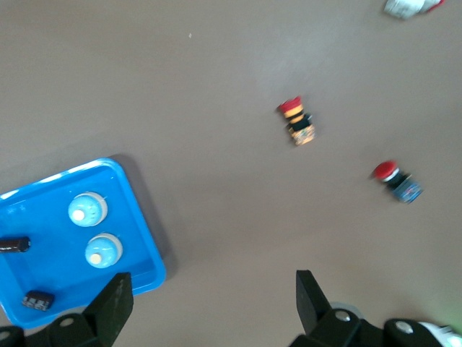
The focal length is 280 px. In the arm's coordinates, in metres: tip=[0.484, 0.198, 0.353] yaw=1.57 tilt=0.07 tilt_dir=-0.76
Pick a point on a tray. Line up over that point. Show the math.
Tray: pixel (141, 225)
Spot straight below the gripper: (234, 174)
Offset right in the image ~ -0.168 m
Offset up in the image ~ -0.085 m
Image right, in the arm's axes = (cos(yaw), sin(yaw)) = (cos(1.57), sin(1.57)) = (0.001, 1.000)
Image up, in the arm's axes = (-sin(yaw), cos(yaw)) = (-1.000, 0.001)
Move = offset right * image right + offset up * image up = -0.168 * (0.001, 1.000) + (-0.085) * (-1.000, 0.001) = (0.085, -0.168) m
Target = tip + move = (0.484, 0.198) + (0.085, -0.168) = (0.569, 0.030) m
Length of the move = sqrt(0.085**2 + (-0.168)**2) = 0.188 m
Lined up to begin with (within 0.02 m)? 0.188 >= 0.02, so no
